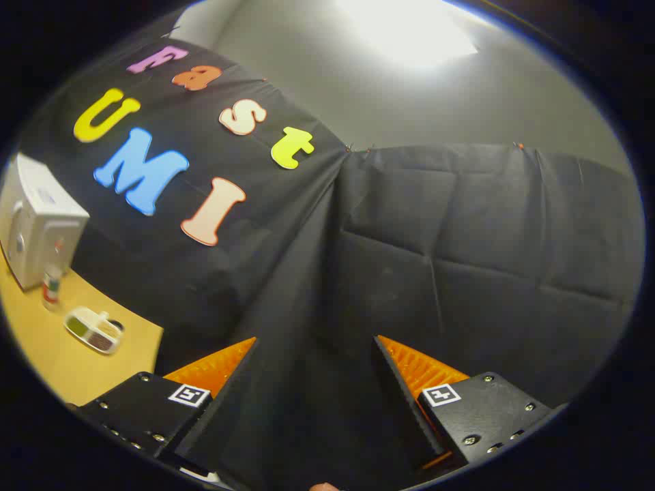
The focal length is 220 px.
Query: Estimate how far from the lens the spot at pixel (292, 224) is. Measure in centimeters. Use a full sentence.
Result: The distance from the camera to the spot at pixel (292, 224) is 98.3 cm.
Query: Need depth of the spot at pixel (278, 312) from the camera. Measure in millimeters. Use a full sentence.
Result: Looking through the camera, the spot at pixel (278, 312) is about 745 mm away.
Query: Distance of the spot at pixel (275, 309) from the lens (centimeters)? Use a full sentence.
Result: The camera sees the spot at pixel (275, 309) at a depth of 75.3 cm.
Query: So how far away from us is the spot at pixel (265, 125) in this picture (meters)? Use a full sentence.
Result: The depth of the spot at pixel (265, 125) is 0.920 m.
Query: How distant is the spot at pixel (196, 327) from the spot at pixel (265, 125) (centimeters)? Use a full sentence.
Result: The spot at pixel (196, 327) lies at a distance from the spot at pixel (265, 125) of about 111.8 cm.
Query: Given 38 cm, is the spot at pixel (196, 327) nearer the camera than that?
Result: no
